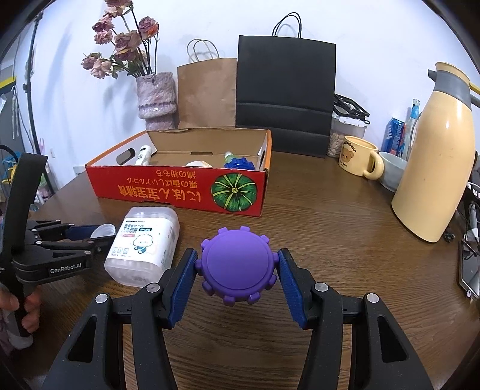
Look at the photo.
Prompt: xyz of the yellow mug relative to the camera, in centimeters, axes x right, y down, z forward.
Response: (28.6, -10.3, 34.8)

